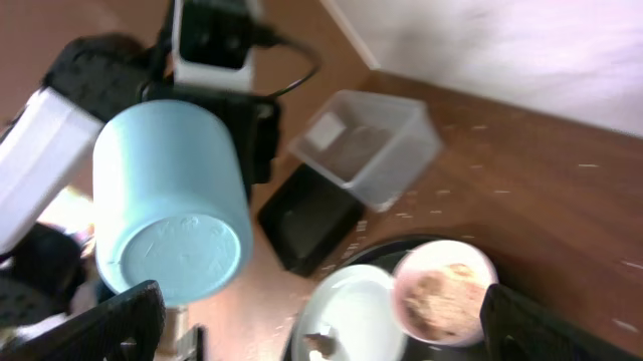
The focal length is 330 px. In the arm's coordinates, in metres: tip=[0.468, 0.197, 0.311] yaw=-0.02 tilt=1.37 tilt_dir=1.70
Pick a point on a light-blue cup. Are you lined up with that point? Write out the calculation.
Light-blue cup: pixel (175, 230)
Going straight down, the gripper lands: below the picture
Error right in the picture ≈ -0.059 m
Error up in the picture ≈ 0.044 m
Picture right, in the arm's axes = (cos(yaw), sin(yaw)) = (cos(-0.02), sin(-0.02)) = (1.000, -0.020)
Picture up, in the arm's axes = (-sin(yaw), cos(yaw)) = (0.020, 1.000)
Move = error right * picture right + error up * picture up = -0.059 * (1.000, -0.020) + 0.044 * (0.020, 1.000) = (-0.058, 0.045) m
Target = tip + move = (0.468, 0.197) + (-0.058, 0.045) = (0.410, 0.242) m
Distance to move = sqrt((-0.058)^2 + 0.045^2) = 0.073 m
Lined up (within 0.02 m)? 0.073 >= 0.02, so no
